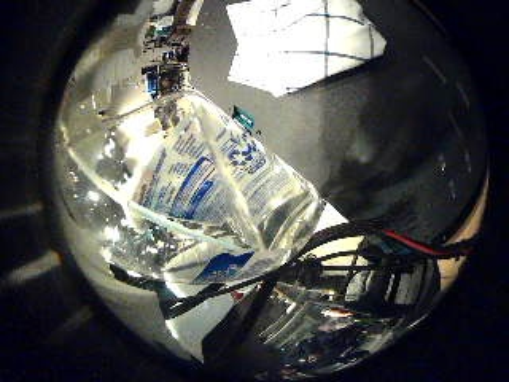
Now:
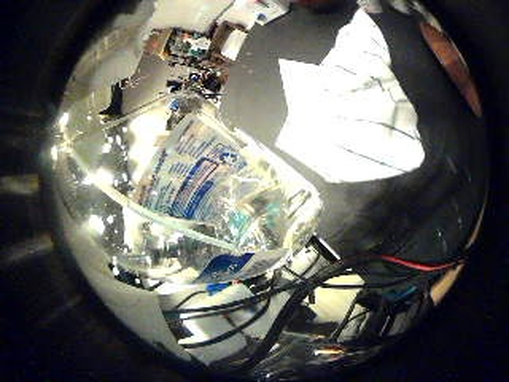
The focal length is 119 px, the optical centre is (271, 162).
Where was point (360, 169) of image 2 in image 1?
[303, 69]
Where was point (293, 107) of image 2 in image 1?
[240, 40]
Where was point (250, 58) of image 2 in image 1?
[207, 16]
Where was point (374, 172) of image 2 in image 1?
[320, 68]
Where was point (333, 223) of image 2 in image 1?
[298, 149]
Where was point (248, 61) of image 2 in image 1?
[206, 19]
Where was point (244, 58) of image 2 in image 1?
[202, 18]
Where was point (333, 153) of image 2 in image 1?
[274, 63]
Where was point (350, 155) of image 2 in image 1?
[288, 57]
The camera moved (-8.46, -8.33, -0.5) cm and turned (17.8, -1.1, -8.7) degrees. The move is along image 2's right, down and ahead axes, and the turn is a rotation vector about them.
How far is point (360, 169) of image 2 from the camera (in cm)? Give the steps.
Same point in image 1: (303, 69)
Lens distortion: too large to triangulate
Estimated depth ≈ 16.8 cm
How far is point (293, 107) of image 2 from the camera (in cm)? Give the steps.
Same point in image 1: (240, 40)
Lens distortion: too large to triangulate
Estimated depth ≈ 27.9 cm
